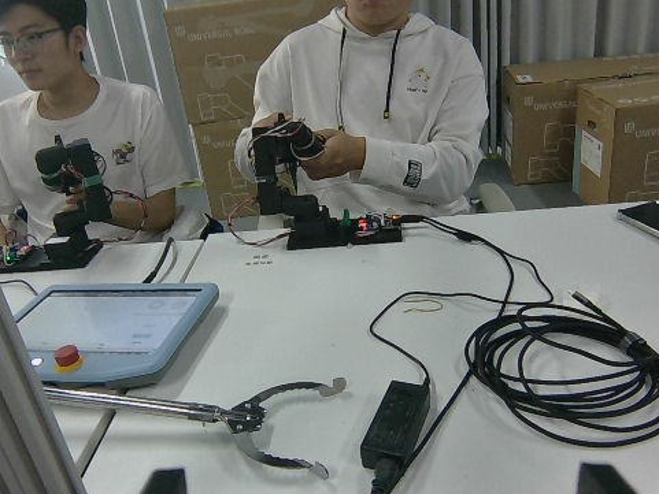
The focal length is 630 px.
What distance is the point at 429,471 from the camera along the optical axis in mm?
622

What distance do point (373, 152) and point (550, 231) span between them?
0.421m

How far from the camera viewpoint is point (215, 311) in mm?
930

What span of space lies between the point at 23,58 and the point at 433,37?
0.858m

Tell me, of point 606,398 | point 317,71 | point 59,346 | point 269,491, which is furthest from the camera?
point 317,71

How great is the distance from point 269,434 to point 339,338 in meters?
0.182

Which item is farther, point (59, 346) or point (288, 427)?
point (59, 346)

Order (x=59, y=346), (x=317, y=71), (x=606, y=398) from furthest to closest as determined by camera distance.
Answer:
(x=317, y=71) → (x=59, y=346) → (x=606, y=398)

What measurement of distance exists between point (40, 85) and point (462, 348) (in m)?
1.053

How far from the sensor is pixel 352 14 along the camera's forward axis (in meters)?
1.386

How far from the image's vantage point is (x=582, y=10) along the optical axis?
2918mm

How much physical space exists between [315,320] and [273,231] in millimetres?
311

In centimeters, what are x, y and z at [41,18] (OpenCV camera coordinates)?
(-56.3, -44.8, 124.4)

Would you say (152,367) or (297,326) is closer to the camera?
(152,367)

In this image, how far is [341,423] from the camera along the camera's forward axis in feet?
2.276

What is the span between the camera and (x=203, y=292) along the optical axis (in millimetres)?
915

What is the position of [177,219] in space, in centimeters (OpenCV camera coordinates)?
(-35.9, -6.5, 150.1)

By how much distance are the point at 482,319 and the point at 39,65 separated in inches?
40.35

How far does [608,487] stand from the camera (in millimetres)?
131

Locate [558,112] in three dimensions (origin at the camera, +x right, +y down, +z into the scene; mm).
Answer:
(994, -584, 2742)

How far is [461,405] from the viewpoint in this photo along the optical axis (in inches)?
27.46

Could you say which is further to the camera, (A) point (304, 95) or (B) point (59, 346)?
(A) point (304, 95)

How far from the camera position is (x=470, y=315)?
845mm
